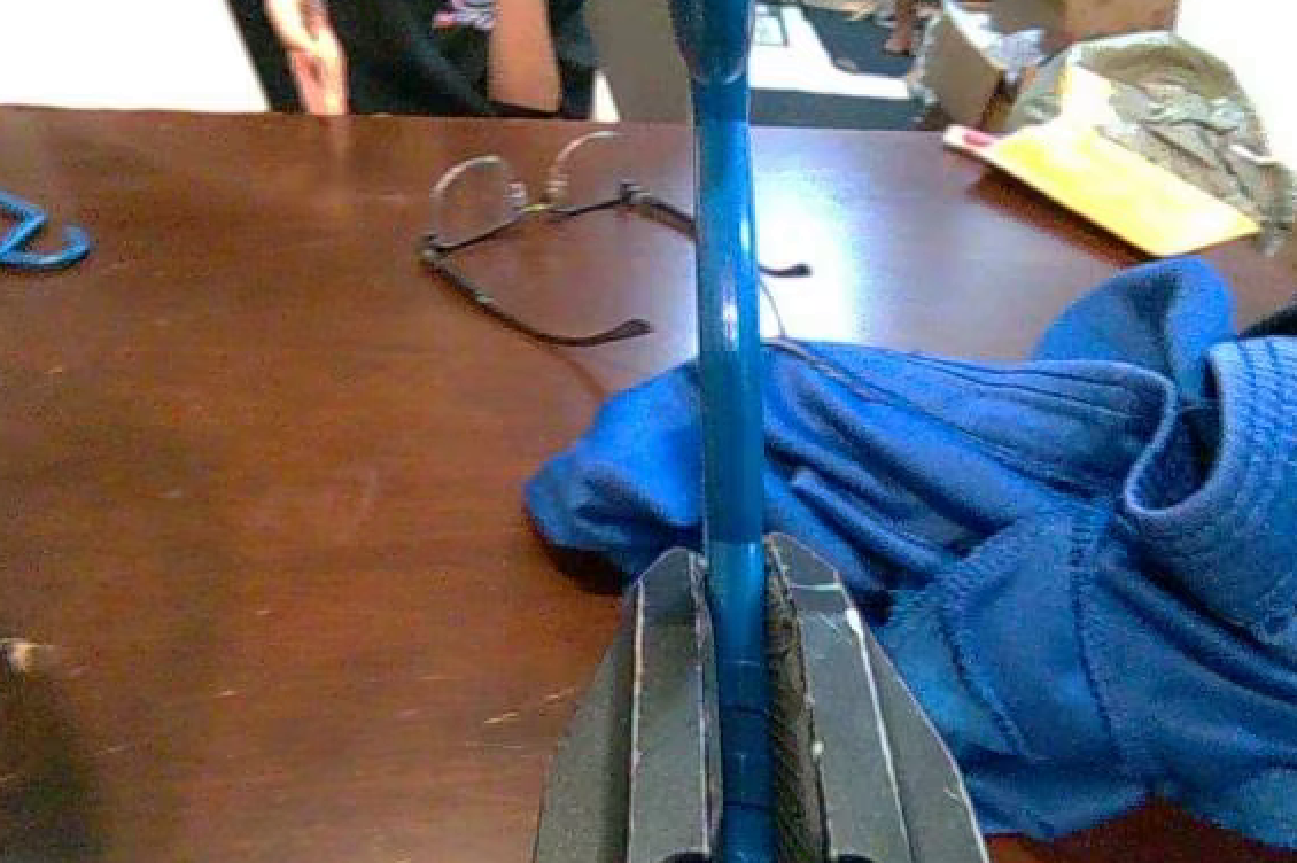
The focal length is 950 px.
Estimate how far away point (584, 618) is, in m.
0.302
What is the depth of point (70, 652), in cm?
27.8
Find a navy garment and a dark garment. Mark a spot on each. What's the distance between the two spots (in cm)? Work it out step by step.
Navy garment: pixel (1080, 540), depth ≈ 21.8 cm
Dark garment: pixel (412, 14), depth ≈ 90.4 cm
Gap across the image ≈ 55.6 cm
Depth gap = 90.4 − 21.8 = 68.6 cm
Total distance = √(gap across the image² + depth gap²) = √(55.6² + 68.6²) = 88.3 cm
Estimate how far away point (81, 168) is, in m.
0.523
